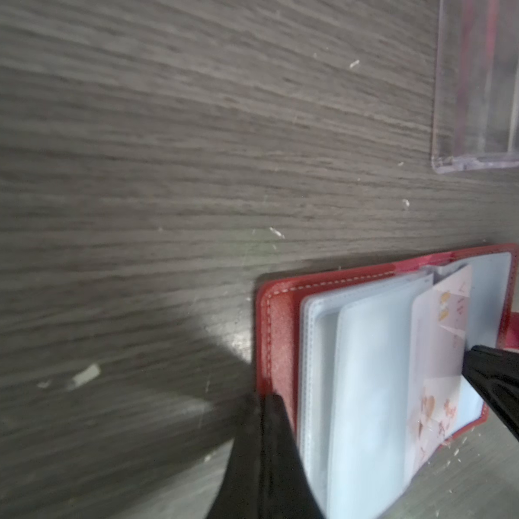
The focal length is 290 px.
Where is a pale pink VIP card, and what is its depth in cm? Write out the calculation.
Location: (442, 305)
Edges: (425, 461), (443, 279)
Apparent size = sqrt((443 - 425)**2 + (461 - 279)**2) = 183 px
True size ~ 8.9 cm
Distance = focal length * true size / apparent size = 290 * 8.9 / 183 = 14.1 cm
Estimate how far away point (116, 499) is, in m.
0.08
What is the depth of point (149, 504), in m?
0.09
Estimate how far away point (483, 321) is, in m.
0.15
